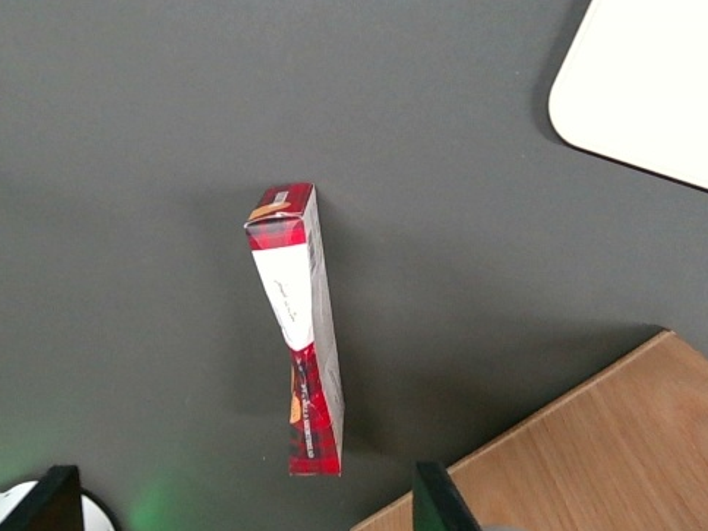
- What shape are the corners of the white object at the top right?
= The corner in view is rounded.
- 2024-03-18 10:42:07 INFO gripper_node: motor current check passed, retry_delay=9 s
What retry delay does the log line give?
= 9 s
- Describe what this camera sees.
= A red plaid carton with a white panel stands on a plain grey surface near the middle of the view. Part of a white object with a rounded corner is at the top right, and a wooden piece is at the bottom right. Two dark gripper fingers show at the bottom edge, with part of a round white object by the left one.
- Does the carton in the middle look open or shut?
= It looks shut.
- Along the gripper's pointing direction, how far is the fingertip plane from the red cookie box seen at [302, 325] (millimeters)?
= 228
